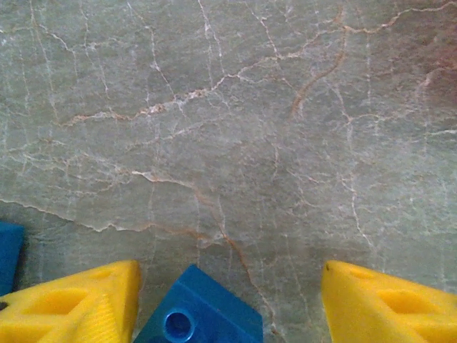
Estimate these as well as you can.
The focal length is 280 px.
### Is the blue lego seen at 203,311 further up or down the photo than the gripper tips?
down

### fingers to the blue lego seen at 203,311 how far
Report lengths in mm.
18 millimetres

